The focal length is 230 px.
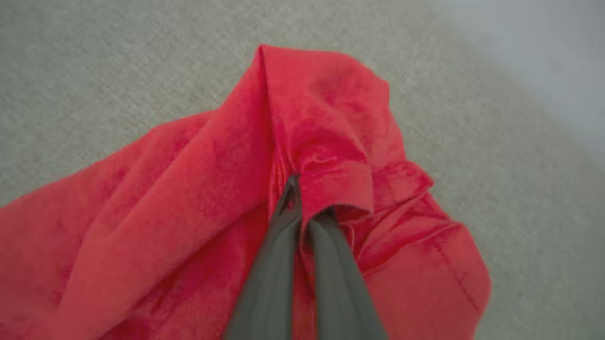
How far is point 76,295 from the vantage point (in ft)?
0.278

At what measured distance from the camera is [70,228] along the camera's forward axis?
0.097 metres

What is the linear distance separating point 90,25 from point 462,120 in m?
0.223

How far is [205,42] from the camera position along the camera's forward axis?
12.0 centimetres

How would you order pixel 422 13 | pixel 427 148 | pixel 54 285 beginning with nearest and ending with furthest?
1. pixel 54 285
2. pixel 427 148
3. pixel 422 13

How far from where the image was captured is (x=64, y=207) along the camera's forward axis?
0.098 m

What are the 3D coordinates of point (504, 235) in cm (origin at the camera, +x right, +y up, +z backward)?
(13.3, -4.5, -14.5)

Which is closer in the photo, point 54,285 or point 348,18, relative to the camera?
point 54,285

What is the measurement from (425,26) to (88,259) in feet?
0.764

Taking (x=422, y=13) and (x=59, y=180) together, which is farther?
(x=422, y=13)

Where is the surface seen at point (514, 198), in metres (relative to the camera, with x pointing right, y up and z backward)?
(0.146, -0.021, -0.152)

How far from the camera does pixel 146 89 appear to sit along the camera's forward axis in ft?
0.366

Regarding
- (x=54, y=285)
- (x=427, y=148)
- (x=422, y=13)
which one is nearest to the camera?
(x=54, y=285)

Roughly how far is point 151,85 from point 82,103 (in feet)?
0.105

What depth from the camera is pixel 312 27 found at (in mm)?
136

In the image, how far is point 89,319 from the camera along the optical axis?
0.084m

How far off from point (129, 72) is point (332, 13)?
0.120 metres

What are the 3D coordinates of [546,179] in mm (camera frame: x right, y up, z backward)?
(183, -9, -163)

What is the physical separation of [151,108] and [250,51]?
59mm

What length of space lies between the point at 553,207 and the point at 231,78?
0.240 metres

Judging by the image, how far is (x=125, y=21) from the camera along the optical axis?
0.114m

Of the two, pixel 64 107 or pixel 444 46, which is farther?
pixel 444 46

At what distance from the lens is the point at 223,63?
121 mm
